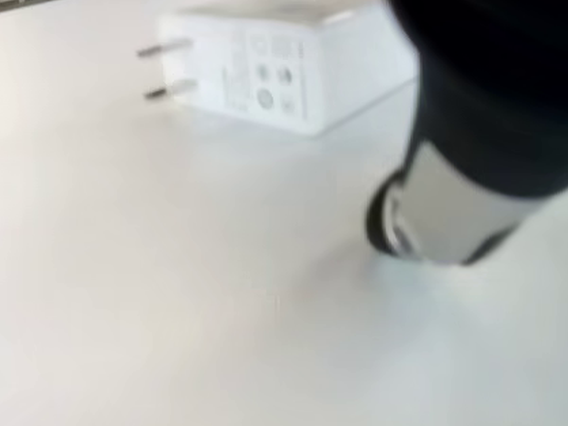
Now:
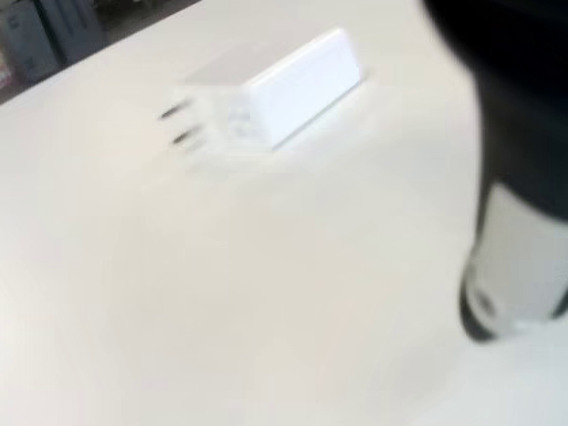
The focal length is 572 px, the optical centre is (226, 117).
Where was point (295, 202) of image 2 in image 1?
out of view
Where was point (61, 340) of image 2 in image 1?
out of view
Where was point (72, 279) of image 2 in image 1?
out of view
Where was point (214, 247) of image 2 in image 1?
out of view
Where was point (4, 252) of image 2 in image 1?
out of view
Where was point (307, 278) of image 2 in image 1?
out of view
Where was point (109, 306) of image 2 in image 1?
out of view
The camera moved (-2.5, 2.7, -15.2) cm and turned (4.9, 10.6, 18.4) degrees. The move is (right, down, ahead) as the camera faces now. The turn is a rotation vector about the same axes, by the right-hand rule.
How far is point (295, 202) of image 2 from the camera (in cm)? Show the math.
In image 1: out of view, so can't triangulate
Estimated depth ~ 18.4 cm
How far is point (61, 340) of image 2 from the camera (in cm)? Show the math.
In image 1: out of view, so can't triangulate
Estimated depth ~ 15.7 cm
